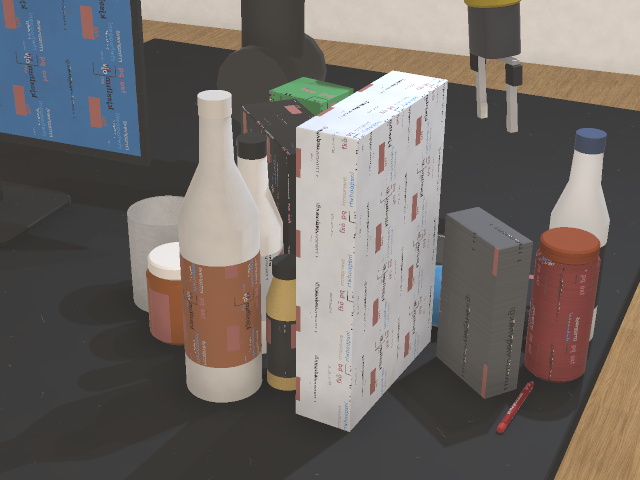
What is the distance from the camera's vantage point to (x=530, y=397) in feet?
3.415

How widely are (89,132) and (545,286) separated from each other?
59.1 centimetres

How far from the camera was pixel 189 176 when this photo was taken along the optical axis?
1.534 meters

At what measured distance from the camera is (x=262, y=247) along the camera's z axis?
3.452ft

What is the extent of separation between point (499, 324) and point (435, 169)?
16.2 centimetres

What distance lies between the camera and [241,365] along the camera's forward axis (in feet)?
3.331

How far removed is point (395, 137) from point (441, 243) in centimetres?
37.9

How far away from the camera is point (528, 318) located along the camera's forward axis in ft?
3.650

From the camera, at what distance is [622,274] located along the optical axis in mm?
1275

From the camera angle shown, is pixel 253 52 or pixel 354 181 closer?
pixel 354 181

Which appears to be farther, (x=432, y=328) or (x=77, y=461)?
(x=432, y=328)

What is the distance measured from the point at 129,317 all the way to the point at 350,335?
1.092 feet

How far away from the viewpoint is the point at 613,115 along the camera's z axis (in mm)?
1791

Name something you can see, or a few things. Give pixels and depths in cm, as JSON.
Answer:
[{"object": "bottle", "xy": [281, 324], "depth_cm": 101.4}, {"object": "jar", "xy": [562, 304], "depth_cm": 101.8}]

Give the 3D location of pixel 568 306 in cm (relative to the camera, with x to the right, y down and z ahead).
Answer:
(24.1, 6.4, 101.8)

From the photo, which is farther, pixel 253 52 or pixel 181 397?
pixel 253 52

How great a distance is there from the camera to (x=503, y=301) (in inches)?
39.11

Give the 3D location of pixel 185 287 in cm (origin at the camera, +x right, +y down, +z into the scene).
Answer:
(-12.7, 4.5, 99.0)
